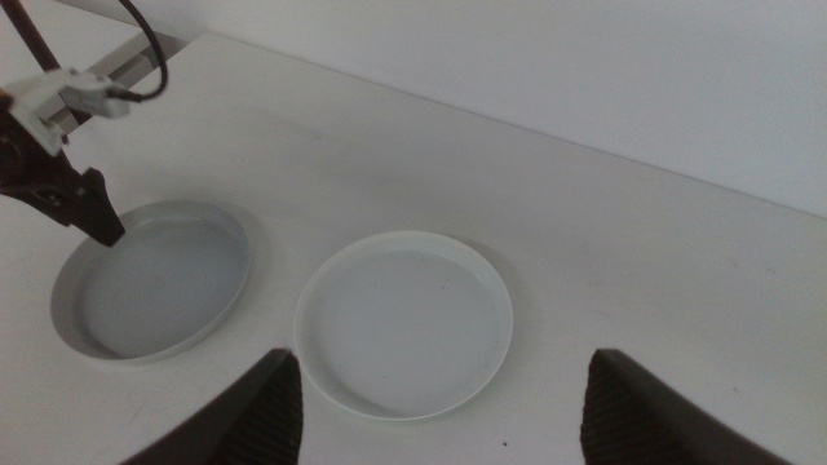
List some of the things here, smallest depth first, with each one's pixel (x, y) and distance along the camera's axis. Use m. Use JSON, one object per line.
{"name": "white plate", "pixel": [405, 324], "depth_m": 0.518}
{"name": "white plate", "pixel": [177, 269], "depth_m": 0.577}

